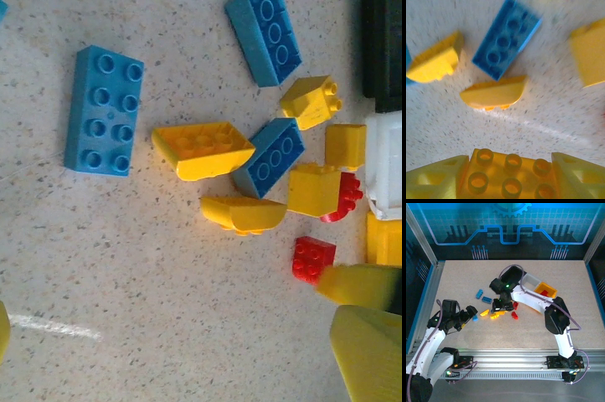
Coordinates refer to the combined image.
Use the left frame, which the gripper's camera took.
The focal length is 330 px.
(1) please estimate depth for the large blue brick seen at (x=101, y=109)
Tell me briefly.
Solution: Estimated at 6.6 inches.
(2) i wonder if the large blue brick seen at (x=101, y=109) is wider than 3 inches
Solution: No.
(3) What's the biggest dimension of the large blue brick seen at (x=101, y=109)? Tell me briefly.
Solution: That's around 2.4 inches.
